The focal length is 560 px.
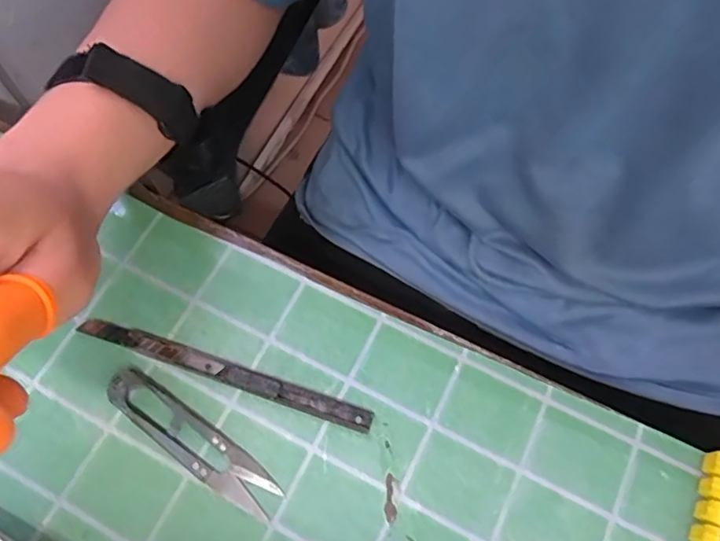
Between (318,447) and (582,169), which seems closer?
(318,447)

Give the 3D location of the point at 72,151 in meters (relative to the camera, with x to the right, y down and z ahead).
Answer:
(-0.129, -0.053, 0.252)

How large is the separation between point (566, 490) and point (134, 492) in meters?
0.21

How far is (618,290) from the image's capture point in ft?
1.22

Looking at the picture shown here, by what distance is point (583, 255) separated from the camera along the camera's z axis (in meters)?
0.36

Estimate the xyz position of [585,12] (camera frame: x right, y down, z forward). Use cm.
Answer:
(9.3, -10.6, 23.3)

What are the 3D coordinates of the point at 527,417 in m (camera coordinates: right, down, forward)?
(0.086, 0.075, 0.289)

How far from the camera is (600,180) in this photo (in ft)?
1.02

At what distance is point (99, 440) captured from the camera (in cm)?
28.3

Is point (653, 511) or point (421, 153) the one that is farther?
point (421, 153)

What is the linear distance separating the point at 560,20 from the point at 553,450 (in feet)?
0.67

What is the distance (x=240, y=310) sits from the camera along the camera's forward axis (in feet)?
1.02

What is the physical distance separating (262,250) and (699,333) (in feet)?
0.99

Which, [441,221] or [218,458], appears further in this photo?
[441,221]

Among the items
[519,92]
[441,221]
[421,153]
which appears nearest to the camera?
[519,92]

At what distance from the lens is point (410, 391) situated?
0.959 ft

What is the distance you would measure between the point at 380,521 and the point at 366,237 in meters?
0.21

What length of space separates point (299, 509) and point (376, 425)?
5.5 centimetres

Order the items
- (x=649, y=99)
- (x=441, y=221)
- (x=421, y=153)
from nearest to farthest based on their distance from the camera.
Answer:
(x=649, y=99) → (x=421, y=153) → (x=441, y=221)

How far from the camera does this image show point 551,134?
300 mm

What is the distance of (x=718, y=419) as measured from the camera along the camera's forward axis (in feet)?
1.27

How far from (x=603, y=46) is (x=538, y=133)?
6.5 cm

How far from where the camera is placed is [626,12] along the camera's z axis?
0.741 feet
